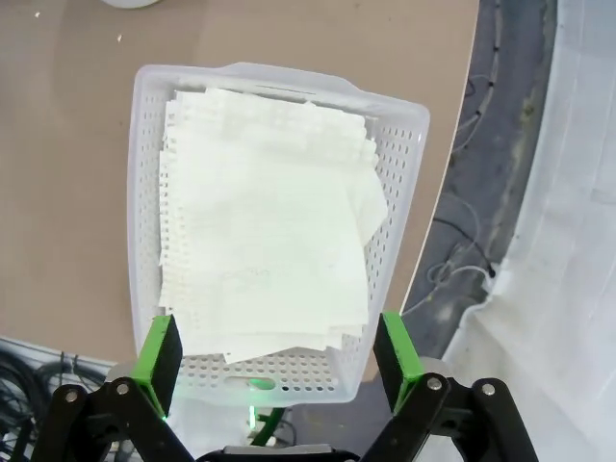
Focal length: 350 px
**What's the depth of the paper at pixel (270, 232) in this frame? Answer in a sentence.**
It's roughly 12.3in from the lens.

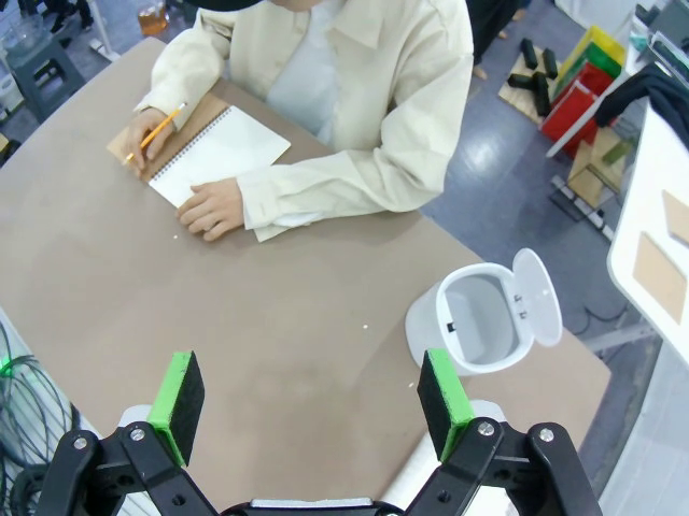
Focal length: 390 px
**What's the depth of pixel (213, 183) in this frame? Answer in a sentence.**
It's roughly 21.3in from the lens.

